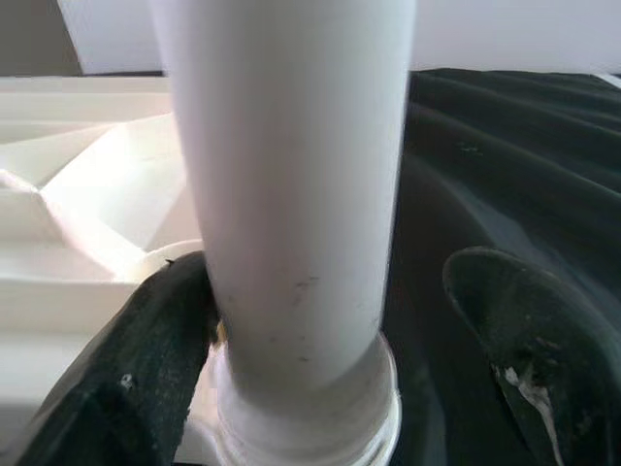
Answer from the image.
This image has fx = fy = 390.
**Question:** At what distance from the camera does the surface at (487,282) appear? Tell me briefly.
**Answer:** Maybe 8.2 cm.

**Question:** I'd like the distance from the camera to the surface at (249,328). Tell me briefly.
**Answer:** That's 7.1 cm.

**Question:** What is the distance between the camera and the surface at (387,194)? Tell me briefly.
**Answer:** About 7.3 cm.

